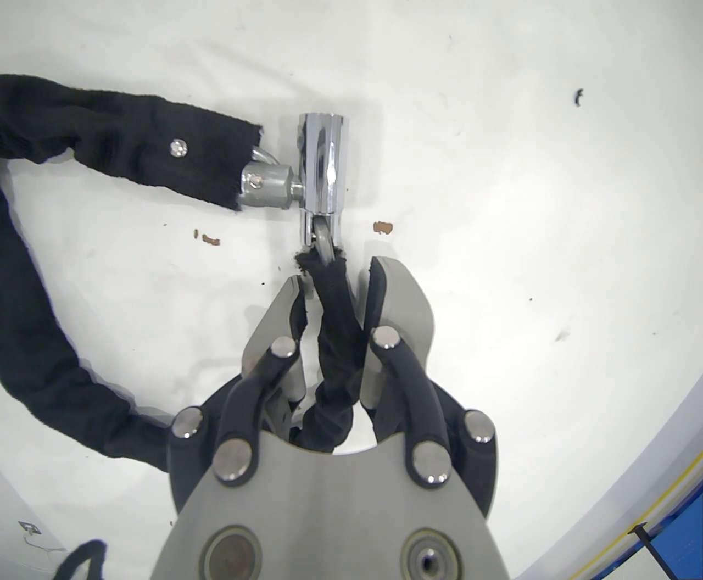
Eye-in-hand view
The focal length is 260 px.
Measured from the camera, the lock at pixel column 323, row 170 is 97mm away.
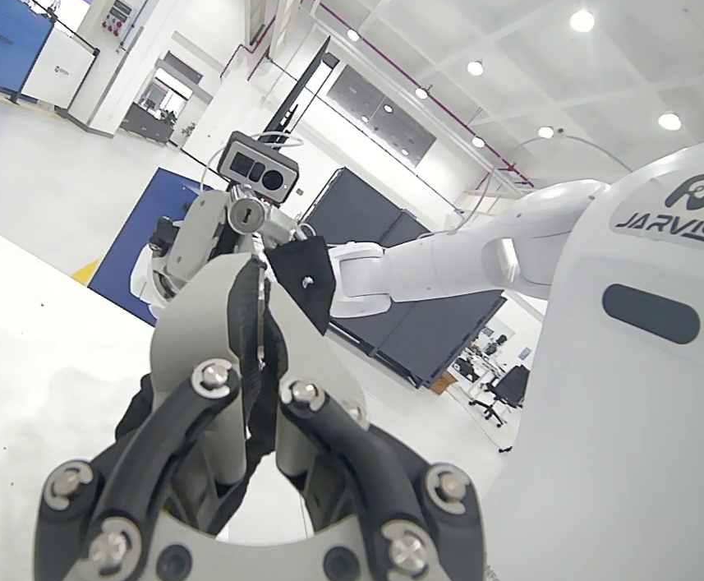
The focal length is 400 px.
Measured from the camera, the spot at pixel column 521, row 344 is 6414mm away.
